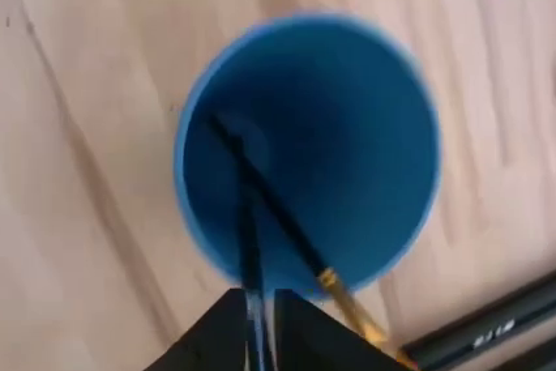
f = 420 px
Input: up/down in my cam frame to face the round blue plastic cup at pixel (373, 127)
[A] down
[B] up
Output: [B]
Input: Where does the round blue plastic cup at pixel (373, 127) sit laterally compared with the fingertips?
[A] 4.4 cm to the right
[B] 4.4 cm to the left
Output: [A]
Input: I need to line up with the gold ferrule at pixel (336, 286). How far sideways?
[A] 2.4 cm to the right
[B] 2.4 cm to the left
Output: [A]
